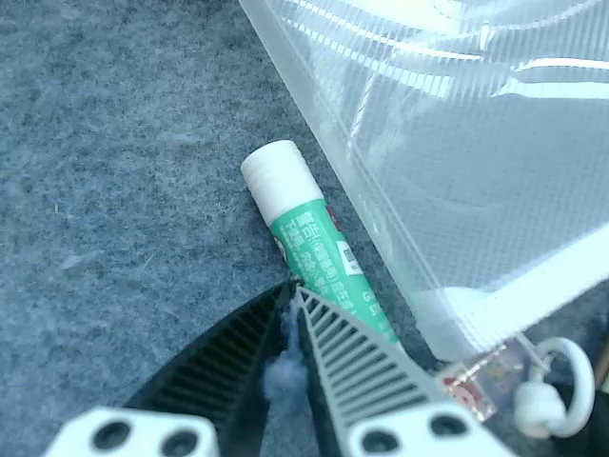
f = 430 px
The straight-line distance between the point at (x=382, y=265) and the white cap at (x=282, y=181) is 4.2 centimeters.
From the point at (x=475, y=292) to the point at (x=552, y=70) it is 8.1 centimeters.
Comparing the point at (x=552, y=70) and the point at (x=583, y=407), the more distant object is the point at (x=552, y=70).
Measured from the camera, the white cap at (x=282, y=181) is 13.3 centimeters away.
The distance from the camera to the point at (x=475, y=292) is 13.4 centimeters.
